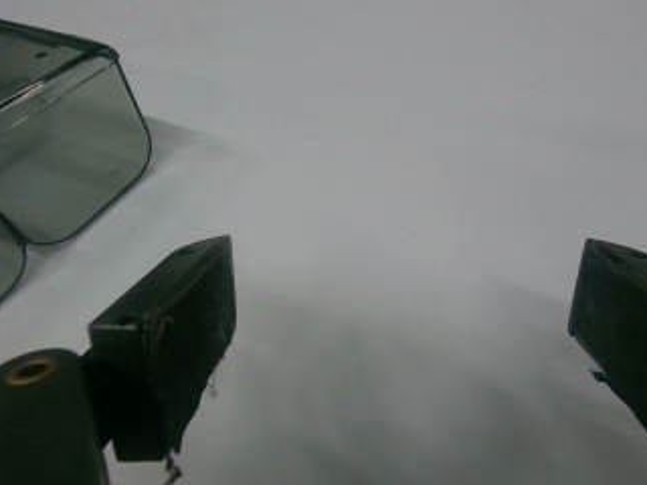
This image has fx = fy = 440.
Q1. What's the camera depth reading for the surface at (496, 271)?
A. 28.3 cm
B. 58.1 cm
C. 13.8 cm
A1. C

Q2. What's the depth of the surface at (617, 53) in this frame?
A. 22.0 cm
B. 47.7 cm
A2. A

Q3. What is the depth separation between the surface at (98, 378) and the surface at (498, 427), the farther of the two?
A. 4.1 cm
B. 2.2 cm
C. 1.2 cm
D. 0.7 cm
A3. A

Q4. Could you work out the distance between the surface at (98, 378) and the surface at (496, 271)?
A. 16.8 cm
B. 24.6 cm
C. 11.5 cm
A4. C

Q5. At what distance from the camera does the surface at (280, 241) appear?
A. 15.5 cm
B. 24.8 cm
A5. A

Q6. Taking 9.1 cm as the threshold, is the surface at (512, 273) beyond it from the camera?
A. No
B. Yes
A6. B

